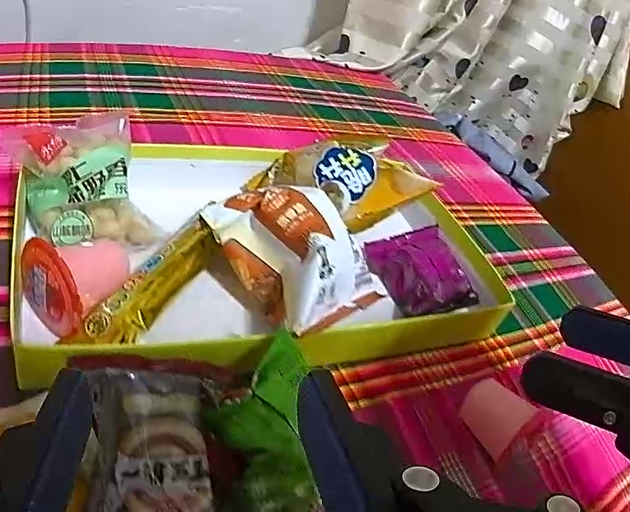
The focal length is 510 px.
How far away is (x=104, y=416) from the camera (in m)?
0.16

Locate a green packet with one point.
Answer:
(264, 443)

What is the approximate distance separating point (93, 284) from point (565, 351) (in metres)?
0.32

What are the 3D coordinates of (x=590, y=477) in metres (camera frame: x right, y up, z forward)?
(0.179, -0.132, 0.259)

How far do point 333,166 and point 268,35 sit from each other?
23.27 inches

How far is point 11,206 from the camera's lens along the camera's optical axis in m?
0.27

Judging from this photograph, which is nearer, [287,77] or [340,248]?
[340,248]

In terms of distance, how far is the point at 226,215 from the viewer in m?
0.24

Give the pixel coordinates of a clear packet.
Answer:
(161, 467)

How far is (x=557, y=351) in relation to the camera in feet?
1.11

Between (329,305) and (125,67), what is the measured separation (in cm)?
37.8

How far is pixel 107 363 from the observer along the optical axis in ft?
0.59

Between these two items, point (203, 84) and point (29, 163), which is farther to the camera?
point (203, 84)

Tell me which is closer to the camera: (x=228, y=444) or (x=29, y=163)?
(x=228, y=444)

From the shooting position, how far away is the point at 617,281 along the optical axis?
1.01 metres

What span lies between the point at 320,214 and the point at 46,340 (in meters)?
0.14

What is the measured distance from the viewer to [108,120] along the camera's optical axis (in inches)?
10.11

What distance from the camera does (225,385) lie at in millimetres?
194

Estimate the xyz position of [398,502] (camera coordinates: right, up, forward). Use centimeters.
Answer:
(1.6, -4.1, 7.8)
